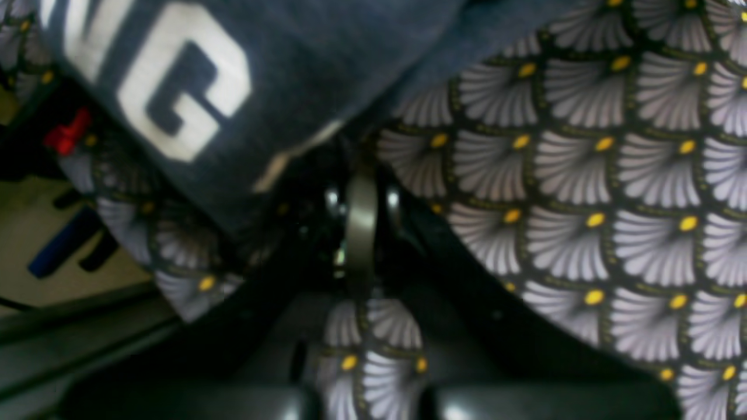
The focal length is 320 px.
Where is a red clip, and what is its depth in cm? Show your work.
Location: (67, 131)
Opposite edges: (55, 150), (83, 106)
Size in pixels = √((83 − 55)² + (150 − 106)²) = 52 px
Real size ≈ 2.0 cm
Depth = focal length × real size / size in pixels = 320 × 2.0 / 52 = 12.3 cm
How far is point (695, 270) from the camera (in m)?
0.108
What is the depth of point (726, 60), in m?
0.107
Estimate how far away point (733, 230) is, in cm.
10.7
